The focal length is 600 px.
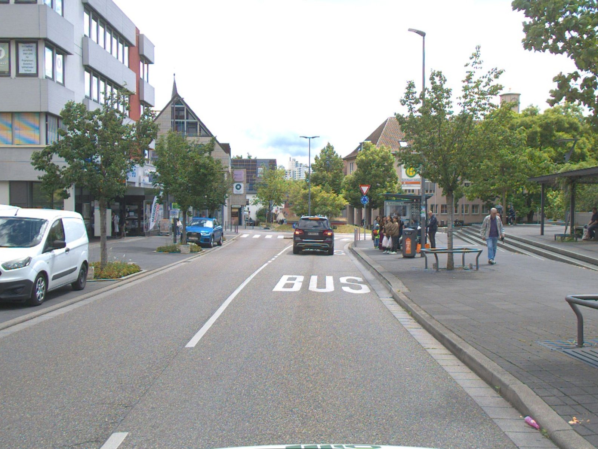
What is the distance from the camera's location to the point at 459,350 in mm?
7359

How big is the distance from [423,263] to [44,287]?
12613 mm

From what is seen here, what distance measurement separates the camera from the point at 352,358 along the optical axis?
689 cm

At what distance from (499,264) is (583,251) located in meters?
2.94

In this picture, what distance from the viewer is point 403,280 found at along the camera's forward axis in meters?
14.5

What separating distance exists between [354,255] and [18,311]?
19.7 metres

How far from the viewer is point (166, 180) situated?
1133 inches

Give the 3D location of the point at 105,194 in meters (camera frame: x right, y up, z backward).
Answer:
(-5.51, 0.81, -17.18)

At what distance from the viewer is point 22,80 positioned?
31677 millimetres

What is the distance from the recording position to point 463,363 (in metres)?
6.78

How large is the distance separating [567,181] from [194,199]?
659 inches

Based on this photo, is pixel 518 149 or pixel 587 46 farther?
pixel 518 149

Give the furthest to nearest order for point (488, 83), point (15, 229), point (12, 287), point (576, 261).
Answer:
point (576, 261), point (488, 83), point (15, 229), point (12, 287)

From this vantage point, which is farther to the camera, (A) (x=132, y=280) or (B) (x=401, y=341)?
(A) (x=132, y=280)

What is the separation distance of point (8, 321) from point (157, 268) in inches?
433

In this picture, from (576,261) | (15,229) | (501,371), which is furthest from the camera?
(576,261)

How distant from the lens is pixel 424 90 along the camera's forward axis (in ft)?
54.5

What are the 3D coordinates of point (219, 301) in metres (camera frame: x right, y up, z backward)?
(-1.56, -1.44, -11.93)

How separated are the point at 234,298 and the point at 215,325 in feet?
10.2

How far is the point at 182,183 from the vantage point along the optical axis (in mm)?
28051

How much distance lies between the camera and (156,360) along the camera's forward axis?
681 cm

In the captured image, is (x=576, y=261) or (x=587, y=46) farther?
(x=576, y=261)

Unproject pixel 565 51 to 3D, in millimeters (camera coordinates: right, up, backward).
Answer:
(2788, 1725, -6284)
